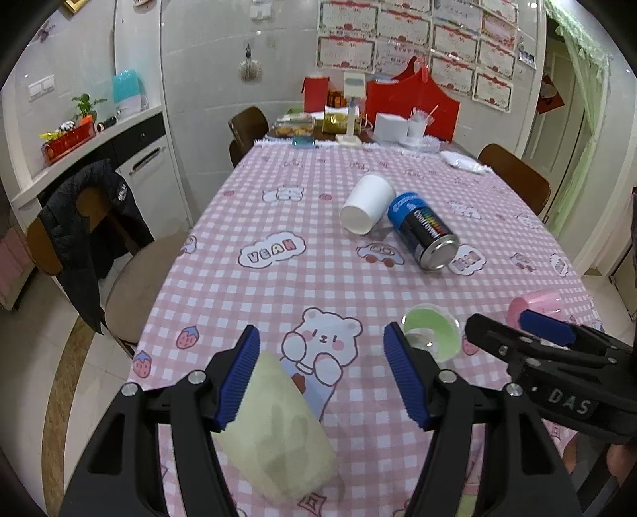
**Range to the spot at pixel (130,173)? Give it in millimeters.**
820

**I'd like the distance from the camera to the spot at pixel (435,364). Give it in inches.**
3.3

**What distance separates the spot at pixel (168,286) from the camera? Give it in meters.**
0.276

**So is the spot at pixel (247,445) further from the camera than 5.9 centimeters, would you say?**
Yep.

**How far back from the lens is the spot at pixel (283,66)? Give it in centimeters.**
85.7

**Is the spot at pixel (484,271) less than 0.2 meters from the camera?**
Nope.

